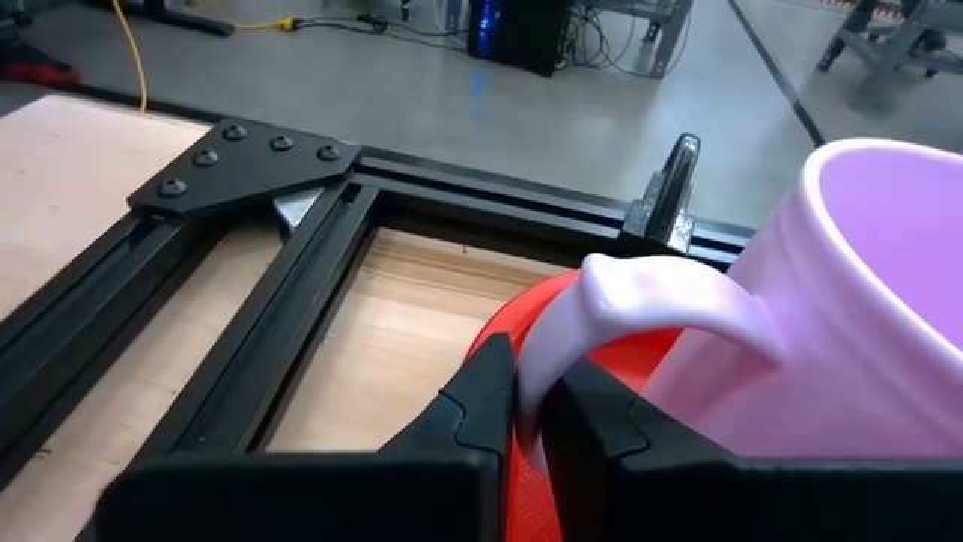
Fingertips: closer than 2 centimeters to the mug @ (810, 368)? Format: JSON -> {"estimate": false}
